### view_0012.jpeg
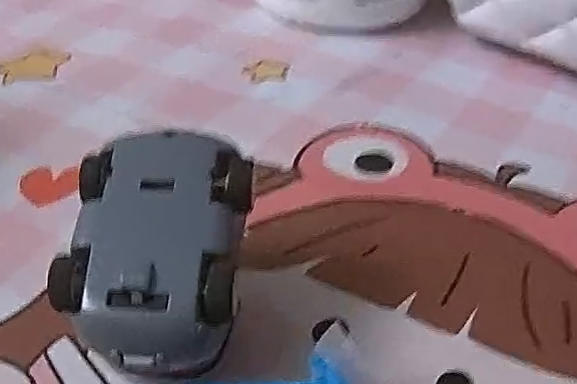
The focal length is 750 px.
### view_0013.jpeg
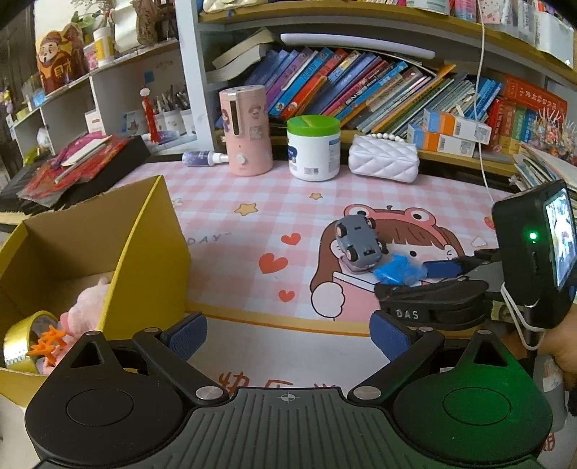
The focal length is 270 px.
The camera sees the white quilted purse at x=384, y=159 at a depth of 16.5 in.
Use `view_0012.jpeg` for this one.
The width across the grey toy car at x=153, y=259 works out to 1.6 in.
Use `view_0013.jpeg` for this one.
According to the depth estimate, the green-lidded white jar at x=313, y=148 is 16.3 in from the camera.
